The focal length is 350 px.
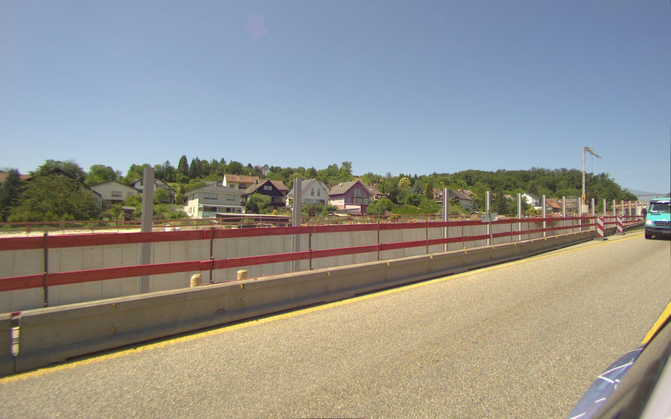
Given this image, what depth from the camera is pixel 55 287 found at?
24743mm

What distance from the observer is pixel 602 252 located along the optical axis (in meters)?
12.2

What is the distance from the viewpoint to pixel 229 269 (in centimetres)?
3327

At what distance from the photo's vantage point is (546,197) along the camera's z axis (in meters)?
28.9

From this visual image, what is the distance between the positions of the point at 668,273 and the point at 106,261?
31.8m

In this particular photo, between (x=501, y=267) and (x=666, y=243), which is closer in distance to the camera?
(x=501, y=267)

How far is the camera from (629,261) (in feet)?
33.1

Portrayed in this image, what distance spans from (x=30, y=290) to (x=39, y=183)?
3616 cm

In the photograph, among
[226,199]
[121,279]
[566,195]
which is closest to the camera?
[121,279]

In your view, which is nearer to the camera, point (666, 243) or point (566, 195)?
point (666, 243)

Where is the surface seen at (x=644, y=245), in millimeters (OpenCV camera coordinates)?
(13230, 1632, 14651)

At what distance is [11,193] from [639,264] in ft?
243

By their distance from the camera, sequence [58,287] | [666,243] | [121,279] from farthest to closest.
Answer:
1. [121,279]
2. [58,287]
3. [666,243]

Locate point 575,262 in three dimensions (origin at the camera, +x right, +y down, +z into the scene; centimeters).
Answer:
(703, 157, 999)

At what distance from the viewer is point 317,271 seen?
39.3m

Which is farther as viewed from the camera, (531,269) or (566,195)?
(566,195)

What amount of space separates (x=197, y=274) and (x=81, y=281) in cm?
847

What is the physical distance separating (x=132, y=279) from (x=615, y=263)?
30.4m

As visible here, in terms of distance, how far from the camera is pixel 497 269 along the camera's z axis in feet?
28.5

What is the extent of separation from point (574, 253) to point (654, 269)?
10.5 feet

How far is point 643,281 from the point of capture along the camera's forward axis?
7.29 m

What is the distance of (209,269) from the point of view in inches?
1261

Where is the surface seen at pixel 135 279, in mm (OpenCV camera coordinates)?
(-15815, 5781, 28081)
